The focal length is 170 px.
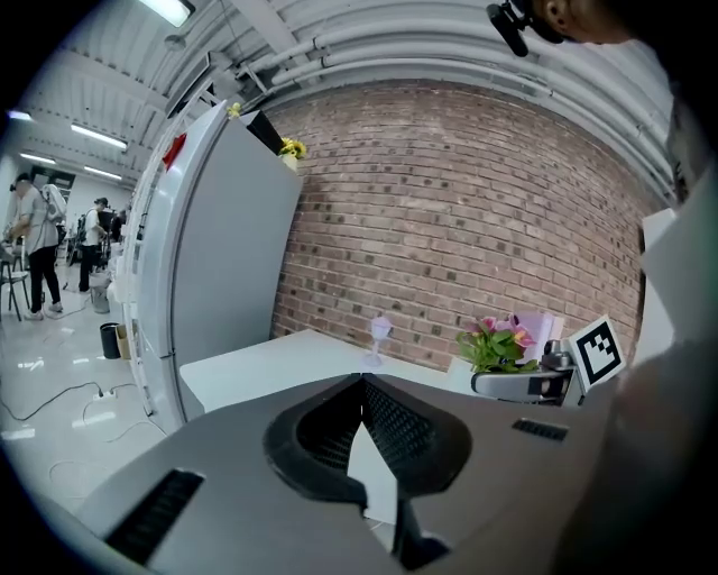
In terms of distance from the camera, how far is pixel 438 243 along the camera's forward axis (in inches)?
26.69

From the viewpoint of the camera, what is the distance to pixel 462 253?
2.123ft

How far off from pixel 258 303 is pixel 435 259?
0.82 metres

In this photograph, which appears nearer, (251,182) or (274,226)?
(251,182)

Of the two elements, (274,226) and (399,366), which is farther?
(274,226)

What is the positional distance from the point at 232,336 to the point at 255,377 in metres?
0.36

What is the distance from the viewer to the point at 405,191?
0.72 metres

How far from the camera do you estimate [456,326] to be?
0.65m

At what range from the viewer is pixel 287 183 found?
70.8 cm

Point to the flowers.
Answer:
[499,340]

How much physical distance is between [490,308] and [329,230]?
83.1 cm

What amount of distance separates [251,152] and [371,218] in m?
0.58

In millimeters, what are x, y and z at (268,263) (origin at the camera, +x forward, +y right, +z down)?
(737, -424, -112)

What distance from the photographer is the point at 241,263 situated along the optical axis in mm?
598

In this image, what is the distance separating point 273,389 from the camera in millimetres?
357

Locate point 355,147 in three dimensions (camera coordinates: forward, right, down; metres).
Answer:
(0.801, -0.022, -0.793)

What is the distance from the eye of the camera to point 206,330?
491 mm

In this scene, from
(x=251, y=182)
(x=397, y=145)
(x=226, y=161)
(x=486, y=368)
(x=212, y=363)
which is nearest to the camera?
(x=486, y=368)
